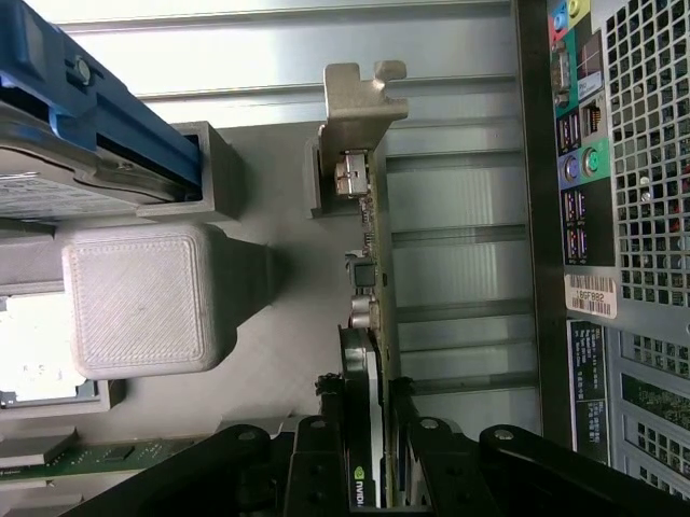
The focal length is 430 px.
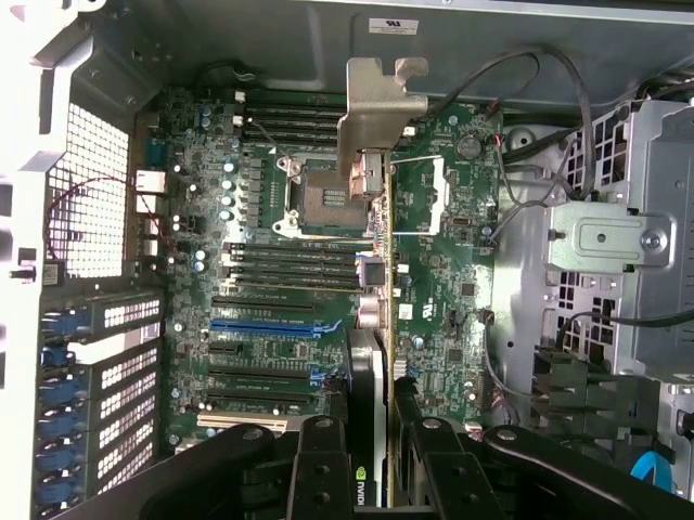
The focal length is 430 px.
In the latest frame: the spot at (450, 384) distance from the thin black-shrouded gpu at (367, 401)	25.7 centimeters.
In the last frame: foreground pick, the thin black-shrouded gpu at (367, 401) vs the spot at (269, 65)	The thin black-shrouded gpu at (367, 401).
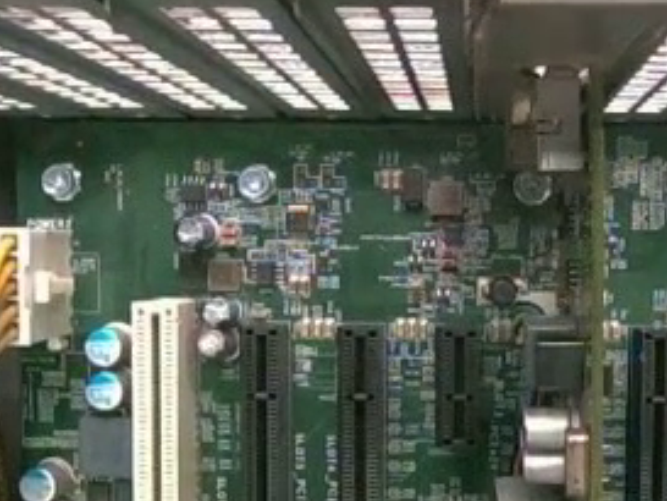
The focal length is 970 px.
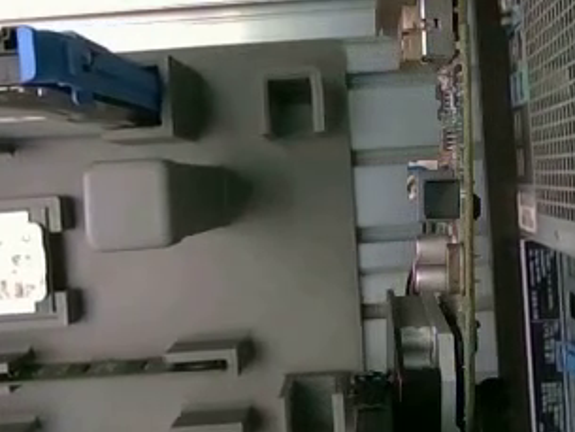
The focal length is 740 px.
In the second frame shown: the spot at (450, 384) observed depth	37.3 centimeters.
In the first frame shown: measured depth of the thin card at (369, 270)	15.2 centimeters.
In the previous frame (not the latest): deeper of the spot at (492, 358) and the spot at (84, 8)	The spot at (492, 358).
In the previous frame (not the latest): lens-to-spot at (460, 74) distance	15.4 centimeters.
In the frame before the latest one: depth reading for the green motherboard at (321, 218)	20.8 centimeters.
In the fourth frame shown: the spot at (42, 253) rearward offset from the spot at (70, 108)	11.0 centimeters.
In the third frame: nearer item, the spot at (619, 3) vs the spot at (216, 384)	The spot at (619, 3).
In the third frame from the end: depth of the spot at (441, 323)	37.3 centimeters.
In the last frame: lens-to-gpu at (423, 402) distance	14.0 centimeters.
